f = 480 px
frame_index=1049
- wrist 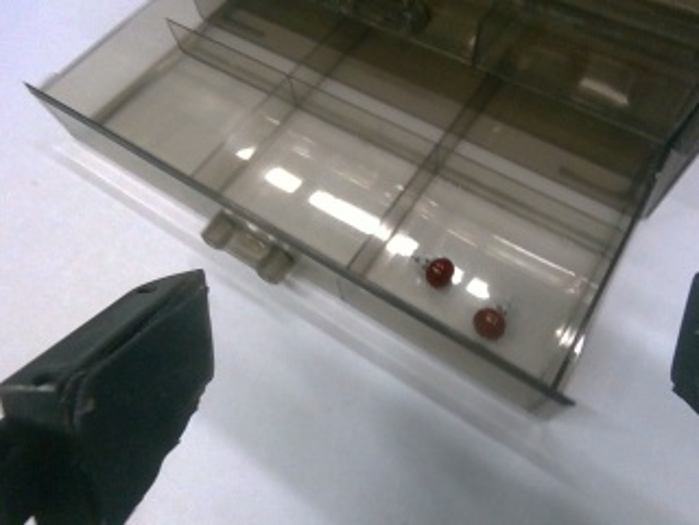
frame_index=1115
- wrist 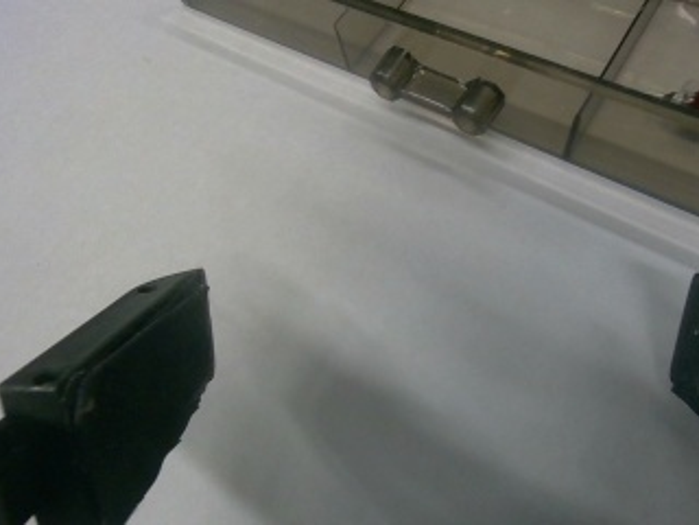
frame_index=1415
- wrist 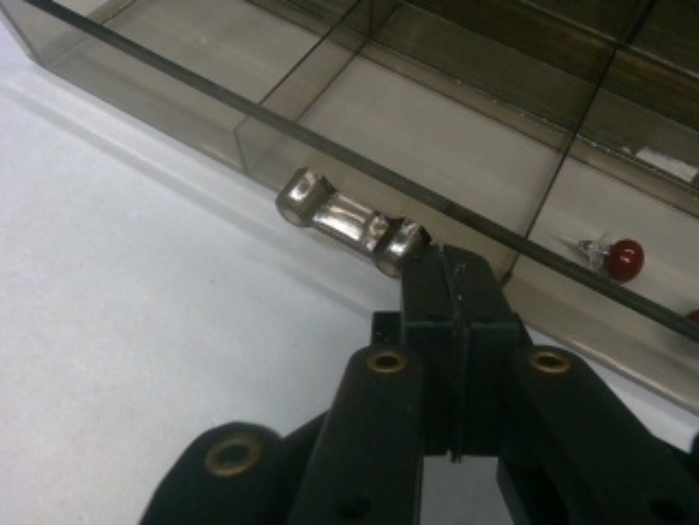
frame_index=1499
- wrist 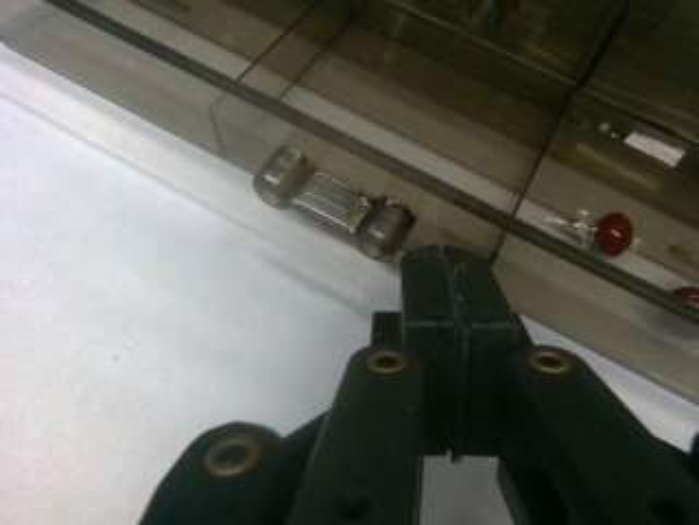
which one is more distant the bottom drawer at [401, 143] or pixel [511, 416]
The bottom drawer at [401, 143]
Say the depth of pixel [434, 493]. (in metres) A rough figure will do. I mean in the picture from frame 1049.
0.14 metres
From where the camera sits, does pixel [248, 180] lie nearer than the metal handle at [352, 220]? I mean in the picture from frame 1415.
No
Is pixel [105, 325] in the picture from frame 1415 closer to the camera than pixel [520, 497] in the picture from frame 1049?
Yes
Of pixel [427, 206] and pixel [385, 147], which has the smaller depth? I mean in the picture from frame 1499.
Pixel [427, 206]
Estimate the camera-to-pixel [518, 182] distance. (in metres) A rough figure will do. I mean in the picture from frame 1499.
0.13 metres
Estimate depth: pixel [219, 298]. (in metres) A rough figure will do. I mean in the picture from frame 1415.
0.12 metres
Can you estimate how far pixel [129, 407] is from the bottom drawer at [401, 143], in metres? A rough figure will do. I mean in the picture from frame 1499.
0.09 metres
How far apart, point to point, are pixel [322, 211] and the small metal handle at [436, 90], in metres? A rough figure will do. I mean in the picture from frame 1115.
0.04 metres
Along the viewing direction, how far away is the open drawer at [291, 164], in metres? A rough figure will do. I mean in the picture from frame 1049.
0.21 metres
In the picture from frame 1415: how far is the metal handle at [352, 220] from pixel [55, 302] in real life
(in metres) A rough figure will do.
0.07 metres
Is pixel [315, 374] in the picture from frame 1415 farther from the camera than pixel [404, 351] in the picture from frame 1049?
No
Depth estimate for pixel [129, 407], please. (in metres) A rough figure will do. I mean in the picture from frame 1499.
0.10 metres
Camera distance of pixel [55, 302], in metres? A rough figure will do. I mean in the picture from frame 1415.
0.12 metres
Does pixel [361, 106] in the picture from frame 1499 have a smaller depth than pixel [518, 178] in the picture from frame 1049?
Yes
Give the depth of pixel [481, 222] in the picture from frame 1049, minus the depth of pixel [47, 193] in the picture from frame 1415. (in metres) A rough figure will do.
0.05 metres
